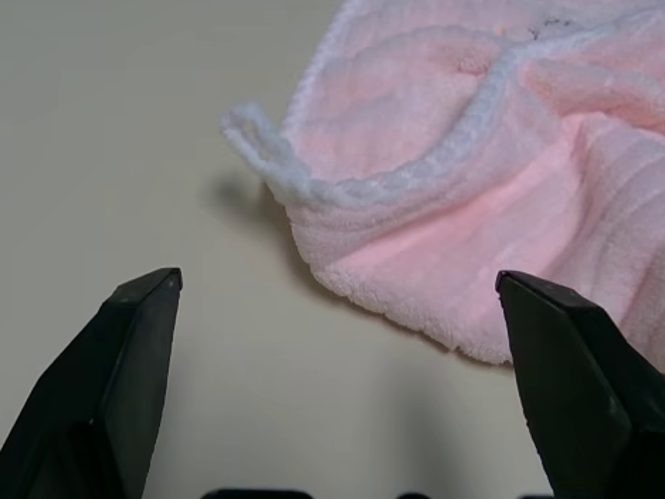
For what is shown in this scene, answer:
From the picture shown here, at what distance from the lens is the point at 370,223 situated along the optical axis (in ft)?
0.64

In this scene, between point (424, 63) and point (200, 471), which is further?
point (424, 63)

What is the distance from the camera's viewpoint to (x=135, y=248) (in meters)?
0.20

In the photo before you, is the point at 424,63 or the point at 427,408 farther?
the point at 424,63

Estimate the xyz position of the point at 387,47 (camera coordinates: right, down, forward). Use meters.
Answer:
(0.026, -0.095, 0.265)

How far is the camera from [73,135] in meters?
0.24

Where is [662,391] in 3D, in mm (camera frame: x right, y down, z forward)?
(47, 20, 84)

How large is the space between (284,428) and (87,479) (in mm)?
93

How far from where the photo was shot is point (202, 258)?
20.1cm

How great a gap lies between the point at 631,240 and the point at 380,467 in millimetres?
111

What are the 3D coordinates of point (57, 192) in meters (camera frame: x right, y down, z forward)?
(-0.113, -0.023, 0.221)

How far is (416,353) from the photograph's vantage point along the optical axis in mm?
182

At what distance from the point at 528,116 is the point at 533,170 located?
25mm

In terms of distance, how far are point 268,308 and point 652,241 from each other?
124mm

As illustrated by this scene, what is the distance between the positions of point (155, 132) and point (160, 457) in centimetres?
14.3

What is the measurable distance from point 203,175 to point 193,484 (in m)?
0.12

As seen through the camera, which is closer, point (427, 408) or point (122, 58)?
point (427, 408)

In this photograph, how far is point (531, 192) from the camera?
0.22m

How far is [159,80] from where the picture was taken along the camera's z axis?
10.52 inches

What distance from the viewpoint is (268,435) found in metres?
0.16

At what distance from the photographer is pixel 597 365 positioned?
0.290ft
